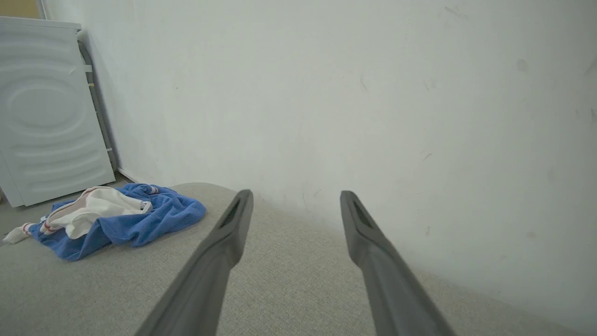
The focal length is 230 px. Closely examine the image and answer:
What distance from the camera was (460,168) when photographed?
323mm

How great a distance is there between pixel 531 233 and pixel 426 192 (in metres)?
0.137

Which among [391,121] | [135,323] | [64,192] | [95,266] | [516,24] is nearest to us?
[135,323]

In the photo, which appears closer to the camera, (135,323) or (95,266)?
(135,323)

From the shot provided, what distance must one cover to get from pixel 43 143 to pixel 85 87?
364mm

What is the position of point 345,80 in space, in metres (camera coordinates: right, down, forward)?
(0.087, -0.150, 0.395)

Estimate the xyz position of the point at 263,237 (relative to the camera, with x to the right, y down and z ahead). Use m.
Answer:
(-0.047, 0.106, 0.346)

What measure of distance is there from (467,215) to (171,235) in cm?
43.7

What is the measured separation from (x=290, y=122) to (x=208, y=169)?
0.422 metres

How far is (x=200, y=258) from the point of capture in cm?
7.5

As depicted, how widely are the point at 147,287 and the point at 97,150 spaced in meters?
1.519

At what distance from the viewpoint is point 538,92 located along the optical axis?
0.814 ft

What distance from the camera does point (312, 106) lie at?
454 mm

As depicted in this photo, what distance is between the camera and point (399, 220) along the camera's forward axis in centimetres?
40.5

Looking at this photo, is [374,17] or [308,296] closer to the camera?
[308,296]

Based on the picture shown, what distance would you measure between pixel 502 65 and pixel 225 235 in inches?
14.06

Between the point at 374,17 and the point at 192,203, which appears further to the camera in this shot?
the point at 192,203

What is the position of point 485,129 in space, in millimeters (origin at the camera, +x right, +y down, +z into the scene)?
(248, -49, 292)

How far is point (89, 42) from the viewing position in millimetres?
1216

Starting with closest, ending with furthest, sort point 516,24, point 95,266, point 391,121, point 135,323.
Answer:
1. point 135,323
2. point 516,24
3. point 95,266
4. point 391,121

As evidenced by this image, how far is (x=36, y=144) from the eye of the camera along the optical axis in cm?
113.5

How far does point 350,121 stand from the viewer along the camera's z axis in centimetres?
41.1

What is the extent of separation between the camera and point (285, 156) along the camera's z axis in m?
0.544
